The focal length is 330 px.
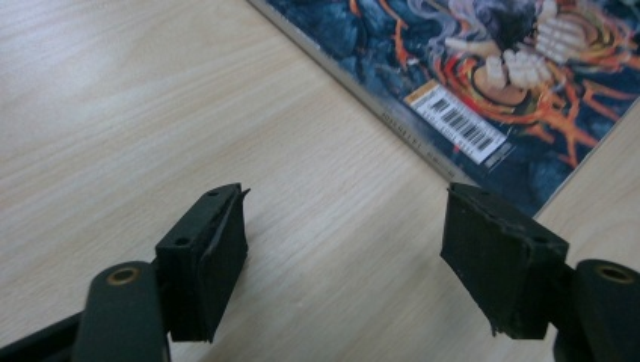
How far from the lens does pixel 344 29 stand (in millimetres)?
153

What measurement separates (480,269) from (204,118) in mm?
110

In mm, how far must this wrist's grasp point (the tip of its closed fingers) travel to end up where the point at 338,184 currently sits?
11

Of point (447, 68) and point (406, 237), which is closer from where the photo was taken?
point (406, 237)

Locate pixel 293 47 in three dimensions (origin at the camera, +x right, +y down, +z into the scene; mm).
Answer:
(-13, -64, 156)

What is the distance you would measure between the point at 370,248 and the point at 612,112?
0.415ft

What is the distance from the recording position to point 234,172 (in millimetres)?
121

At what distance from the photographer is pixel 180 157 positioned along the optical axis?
0.399 ft

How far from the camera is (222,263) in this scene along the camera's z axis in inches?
2.91

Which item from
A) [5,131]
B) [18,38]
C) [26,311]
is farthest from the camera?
[18,38]

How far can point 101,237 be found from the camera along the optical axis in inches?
4.13

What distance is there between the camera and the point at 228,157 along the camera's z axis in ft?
0.405

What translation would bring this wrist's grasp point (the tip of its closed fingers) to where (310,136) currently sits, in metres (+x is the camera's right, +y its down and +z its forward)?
(-0.014, -0.025, 0.019)

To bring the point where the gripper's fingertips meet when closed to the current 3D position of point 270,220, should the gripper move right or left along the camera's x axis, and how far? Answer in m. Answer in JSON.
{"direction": "left", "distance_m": 0.027}

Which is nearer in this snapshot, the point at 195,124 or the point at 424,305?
the point at 424,305

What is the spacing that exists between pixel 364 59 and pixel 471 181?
7.0 centimetres

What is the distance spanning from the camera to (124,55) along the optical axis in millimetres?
144

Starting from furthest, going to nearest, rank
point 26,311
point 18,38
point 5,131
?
point 18,38 → point 5,131 → point 26,311

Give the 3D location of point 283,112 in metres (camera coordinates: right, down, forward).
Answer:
(-0.015, -0.029, 0.137)

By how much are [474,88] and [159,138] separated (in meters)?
0.133

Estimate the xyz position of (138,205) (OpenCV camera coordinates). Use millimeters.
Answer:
(-62, 8, 111)

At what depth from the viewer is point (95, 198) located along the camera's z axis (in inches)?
4.37

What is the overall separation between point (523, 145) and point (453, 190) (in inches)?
2.50

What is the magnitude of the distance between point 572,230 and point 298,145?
10.9cm

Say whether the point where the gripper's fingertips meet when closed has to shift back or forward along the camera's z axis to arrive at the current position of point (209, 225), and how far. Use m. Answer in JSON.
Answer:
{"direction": "back", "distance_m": 0.043}

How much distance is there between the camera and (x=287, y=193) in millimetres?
119

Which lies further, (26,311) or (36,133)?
(36,133)
